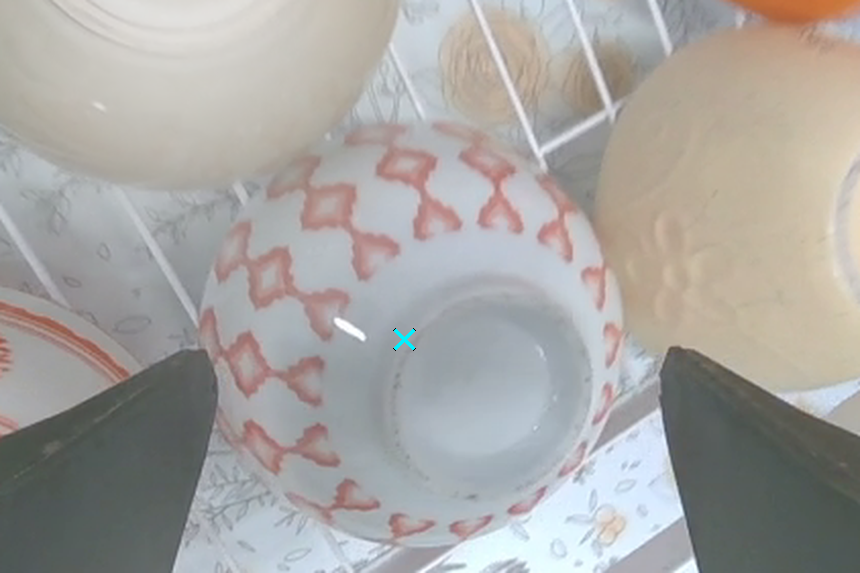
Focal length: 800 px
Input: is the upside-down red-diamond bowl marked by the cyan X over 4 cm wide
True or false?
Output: true
